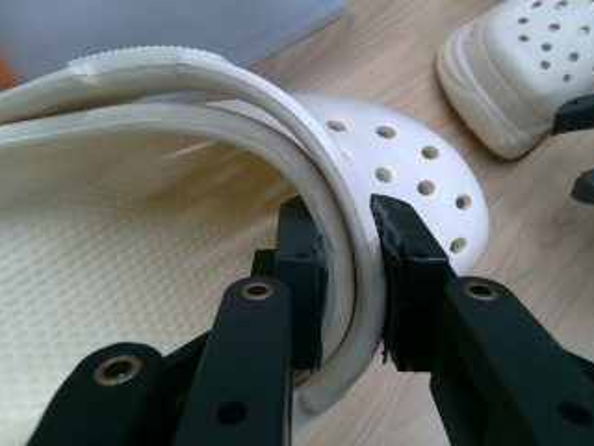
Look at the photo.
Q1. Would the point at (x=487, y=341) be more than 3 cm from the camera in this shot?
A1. Yes.

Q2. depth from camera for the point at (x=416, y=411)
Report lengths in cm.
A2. 22.2 cm.

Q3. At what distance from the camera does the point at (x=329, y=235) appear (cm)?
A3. 8.9 cm.

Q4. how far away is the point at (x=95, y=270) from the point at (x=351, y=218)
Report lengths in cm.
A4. 9.8 cm.

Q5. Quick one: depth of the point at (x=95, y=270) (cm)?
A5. 13.9 cm.

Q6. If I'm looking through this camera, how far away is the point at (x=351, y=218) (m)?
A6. 0.087 m.

